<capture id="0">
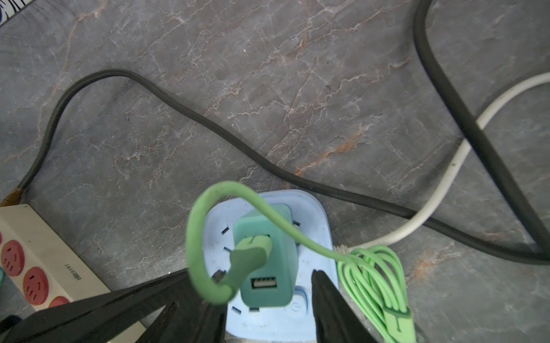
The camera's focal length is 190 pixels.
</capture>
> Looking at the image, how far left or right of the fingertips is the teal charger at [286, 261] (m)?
right by 0.007
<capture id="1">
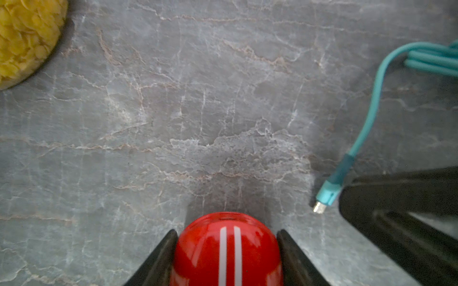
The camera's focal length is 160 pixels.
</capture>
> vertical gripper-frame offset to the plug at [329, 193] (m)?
up by 0.018
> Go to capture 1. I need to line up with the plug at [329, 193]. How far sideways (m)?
right by 0.063
